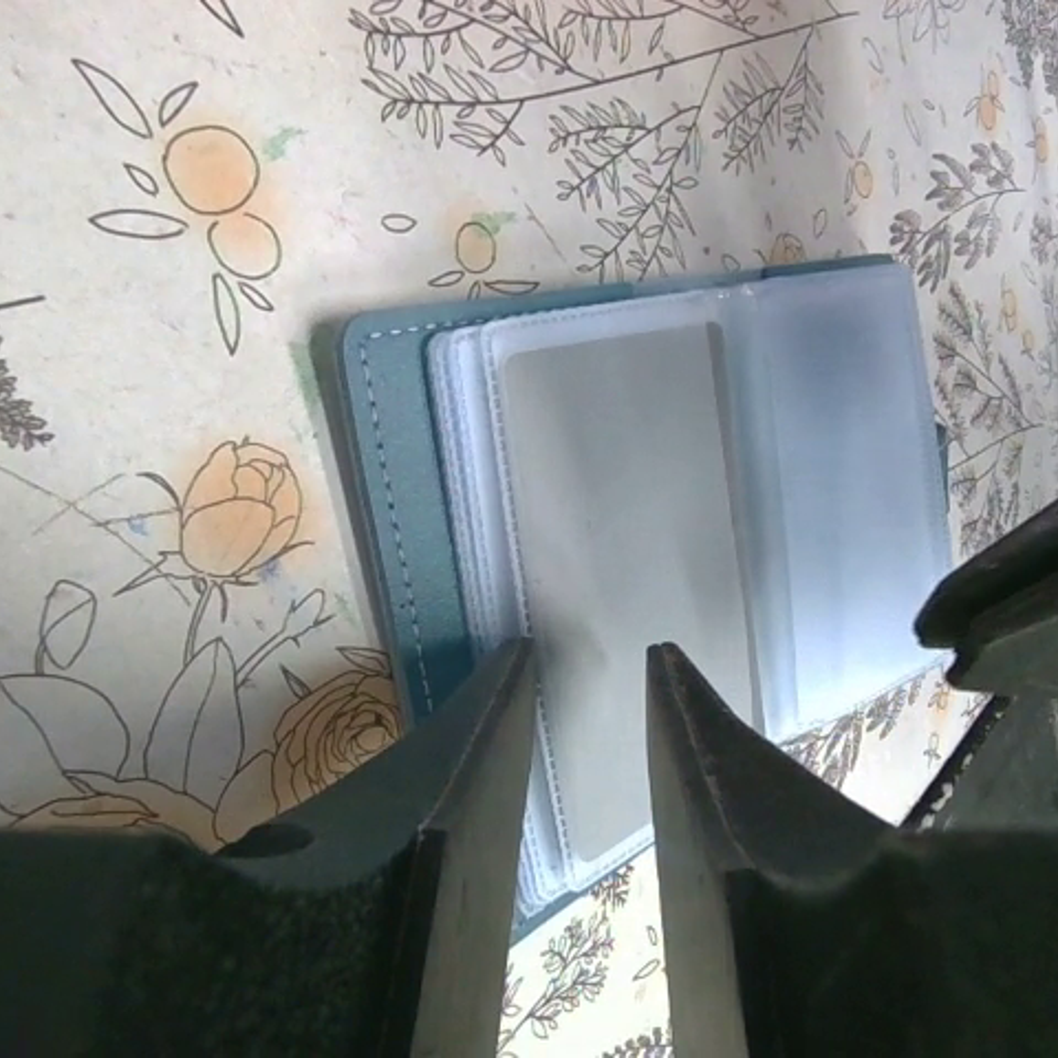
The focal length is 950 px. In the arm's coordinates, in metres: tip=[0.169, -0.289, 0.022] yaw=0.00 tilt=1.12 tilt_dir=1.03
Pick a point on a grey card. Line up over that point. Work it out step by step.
Grey card: at (609, 402)
Where the gripper would land: (543, 652)
Error right in the image ≈ 0.015 m
Error up in the image ≈ 0.043 m
Image right, in the arm's axes = (cos(yaw), sin(yaw)) = (cos(0.00), sin(0.00)) = (1.000, 0.000)
Image up, in the arm's axes = (-sin(yaw), cos(yaw)) = (0.000, 1.000)
Move = error right * image right + error up * image up = 0.015 * (1.000, 0.000) + 0.043 * (0.000, 1.000) = (0.015, 0.043) m
Target = tip + move = (0.169, -0.289) + (0.015, 0.043) = (0.184, -0.246) m
Length of the move = sqrt(0.015^2 + 0.043^2) = 0.046 m
Already lined up (within 0.02 m)? 0.046 >= 0.02, so no
